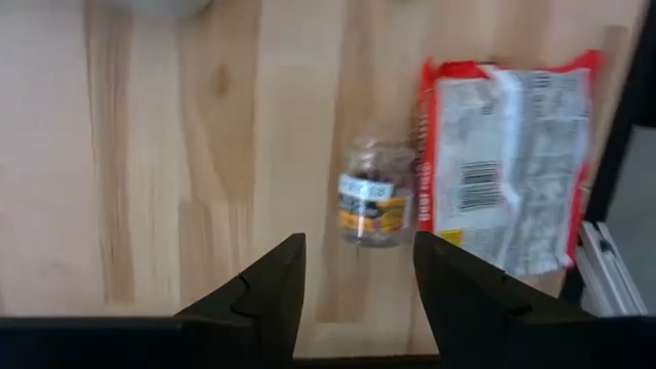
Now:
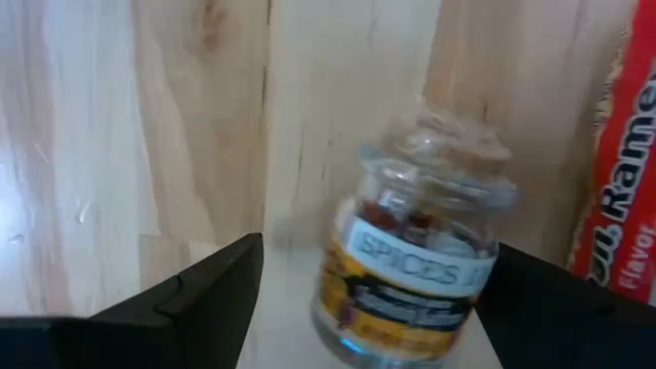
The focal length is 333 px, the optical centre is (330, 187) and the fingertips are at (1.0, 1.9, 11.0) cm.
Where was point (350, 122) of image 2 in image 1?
[300, 129]
